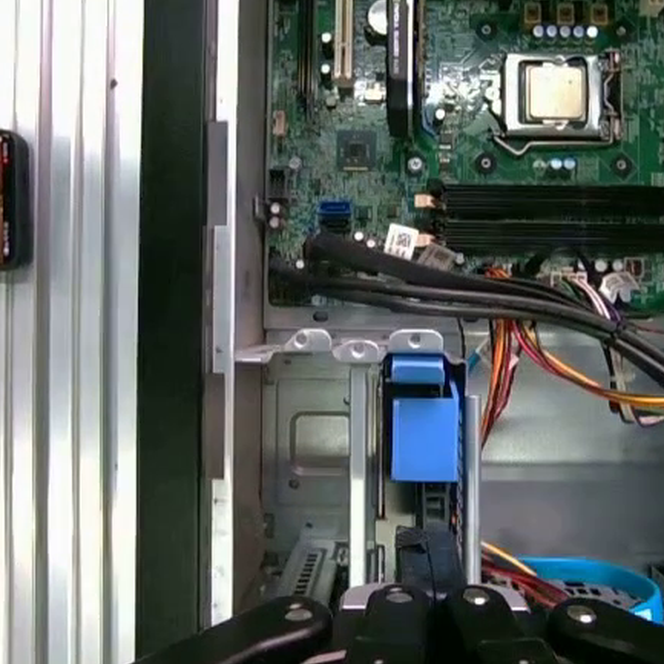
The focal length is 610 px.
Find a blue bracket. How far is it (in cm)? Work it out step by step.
Location: (425, 430)
Edges: (424, 356), (424, 482)
Apparent size = 482 − 356 = 126 px
Real size ≈ 4.0 cm
Distance = focal length × real size ÷ apparent size = 610 × 4.0 ÷ 126 = 19.4 cm
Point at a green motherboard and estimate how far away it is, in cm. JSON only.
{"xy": [620, 8], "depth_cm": 33.4}
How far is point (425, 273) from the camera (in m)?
0.262
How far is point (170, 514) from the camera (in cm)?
17.4
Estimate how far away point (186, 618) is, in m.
0.174
